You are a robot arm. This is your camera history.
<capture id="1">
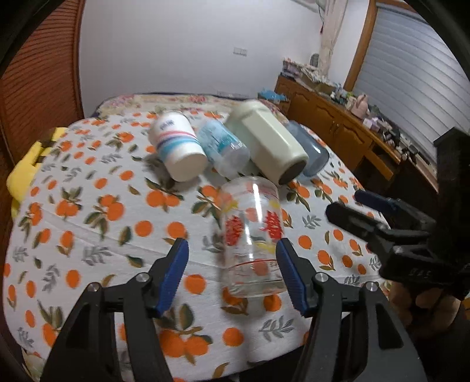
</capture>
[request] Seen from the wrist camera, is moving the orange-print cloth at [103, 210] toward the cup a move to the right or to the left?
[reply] Right.
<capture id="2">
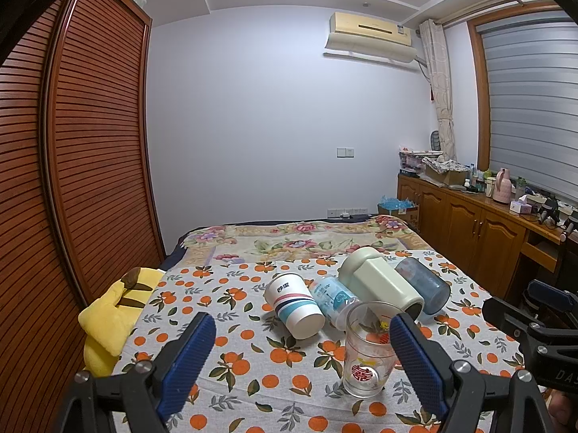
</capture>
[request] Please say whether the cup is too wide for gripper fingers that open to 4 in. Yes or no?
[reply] No.
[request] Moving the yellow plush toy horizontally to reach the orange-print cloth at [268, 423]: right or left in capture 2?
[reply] Right.
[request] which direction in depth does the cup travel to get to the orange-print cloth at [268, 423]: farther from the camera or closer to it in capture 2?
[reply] Closer.
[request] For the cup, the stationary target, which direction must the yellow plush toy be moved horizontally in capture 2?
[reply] Right.
